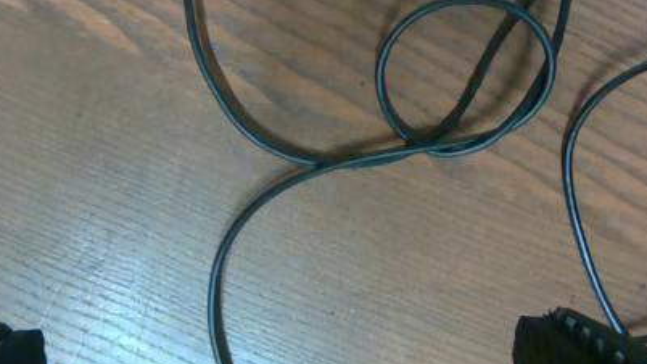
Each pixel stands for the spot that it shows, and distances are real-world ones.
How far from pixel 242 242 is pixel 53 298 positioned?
10.0 centimetres

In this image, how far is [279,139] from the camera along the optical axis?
265 mm

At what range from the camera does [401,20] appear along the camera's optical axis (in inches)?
10.63

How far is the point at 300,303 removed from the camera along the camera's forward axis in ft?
0.890

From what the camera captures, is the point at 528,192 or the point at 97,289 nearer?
the point at 97,289

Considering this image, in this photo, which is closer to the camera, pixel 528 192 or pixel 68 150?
pixel 68 150

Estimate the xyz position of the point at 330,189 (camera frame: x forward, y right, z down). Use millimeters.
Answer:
(270, 3, 4)

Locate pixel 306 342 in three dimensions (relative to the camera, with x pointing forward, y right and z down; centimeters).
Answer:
(27.3, -0.9, 8.2)

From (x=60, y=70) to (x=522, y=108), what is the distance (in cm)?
23.7

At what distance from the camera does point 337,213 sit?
271 millimetres

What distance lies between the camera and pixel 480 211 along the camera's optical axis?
0.919 ft

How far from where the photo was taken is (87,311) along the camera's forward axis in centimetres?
25.8

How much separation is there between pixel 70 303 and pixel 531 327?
23.2cm

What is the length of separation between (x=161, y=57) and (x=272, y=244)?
4.34 inches

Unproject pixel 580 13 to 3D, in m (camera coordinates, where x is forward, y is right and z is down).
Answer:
(0.282, 0.134, -0.088)

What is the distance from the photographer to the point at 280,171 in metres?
0.267

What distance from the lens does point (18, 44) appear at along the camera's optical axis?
0.247m

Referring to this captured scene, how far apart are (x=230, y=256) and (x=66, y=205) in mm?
87

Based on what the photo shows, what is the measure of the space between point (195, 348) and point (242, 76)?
0.141 m

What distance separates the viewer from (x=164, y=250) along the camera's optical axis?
0.261 meters
